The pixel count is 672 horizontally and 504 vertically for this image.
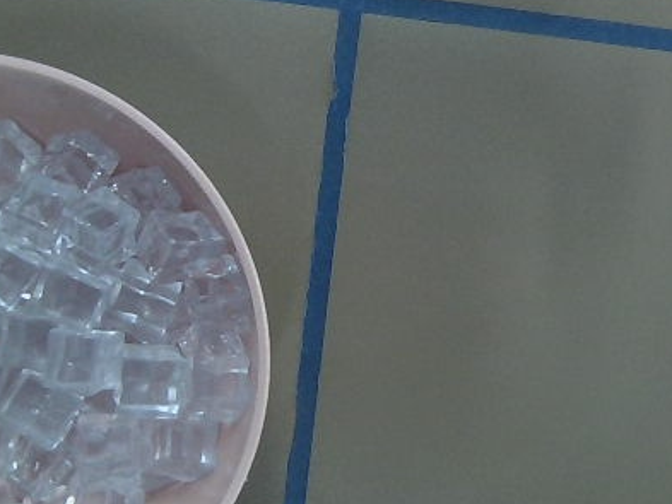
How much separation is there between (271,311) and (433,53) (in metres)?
0.14

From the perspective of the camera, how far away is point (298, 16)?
366 millimetres

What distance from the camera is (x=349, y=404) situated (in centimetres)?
36.2

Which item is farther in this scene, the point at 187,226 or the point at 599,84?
the point at 599,84

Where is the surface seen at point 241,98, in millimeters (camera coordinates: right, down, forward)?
(-42, -69, 366)

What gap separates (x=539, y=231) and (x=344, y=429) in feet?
0.42

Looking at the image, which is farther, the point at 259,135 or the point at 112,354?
the point at 259,135

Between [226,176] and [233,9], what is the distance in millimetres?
75

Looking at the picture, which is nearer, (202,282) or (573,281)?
(202,282)

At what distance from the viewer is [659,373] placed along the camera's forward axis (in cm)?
35.8

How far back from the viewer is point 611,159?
14.19 inches

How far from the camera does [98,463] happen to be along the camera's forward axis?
1.032 ft

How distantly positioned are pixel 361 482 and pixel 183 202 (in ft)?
0.50

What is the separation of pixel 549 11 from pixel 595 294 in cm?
13.2

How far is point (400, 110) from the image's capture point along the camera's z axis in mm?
364

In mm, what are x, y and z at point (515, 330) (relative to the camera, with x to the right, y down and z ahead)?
(83, 36, 361)

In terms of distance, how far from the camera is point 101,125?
300 mm

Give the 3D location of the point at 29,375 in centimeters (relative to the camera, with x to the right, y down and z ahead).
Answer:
(-11.7, 4.7, 30.9)

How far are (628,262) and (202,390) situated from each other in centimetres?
20.0

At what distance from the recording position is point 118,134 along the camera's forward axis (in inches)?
11.74

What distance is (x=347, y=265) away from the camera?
1.192 feet
